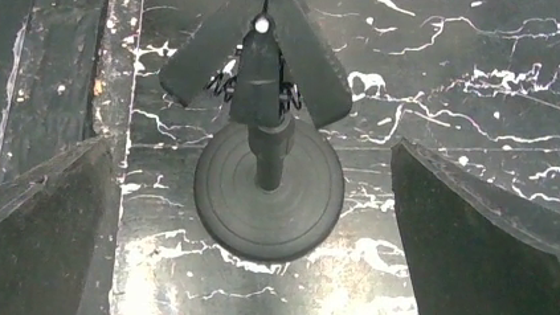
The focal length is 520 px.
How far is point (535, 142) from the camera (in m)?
0.40
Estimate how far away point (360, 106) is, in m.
0.41
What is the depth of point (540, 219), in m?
0.09
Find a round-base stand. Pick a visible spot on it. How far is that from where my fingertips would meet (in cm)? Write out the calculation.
Where the fingertips would meet: at (248, 151), depth ~ 14.9 cm
Round-base stand: at (277, 225), depth ~ 36.0 cm
Ahead = object depth - fingertip depth = 36.0 - 14.9 = 21.1 cm
Right of the fingertips ~ 1.8 cm
Down from the fingertips ~ 8.0 cm
Distance = sqrt(ahead**2 + right**2 + down**2) = sqrt(21.1**2 + 1.8**2 + 8.0**2) = 22.6 cm
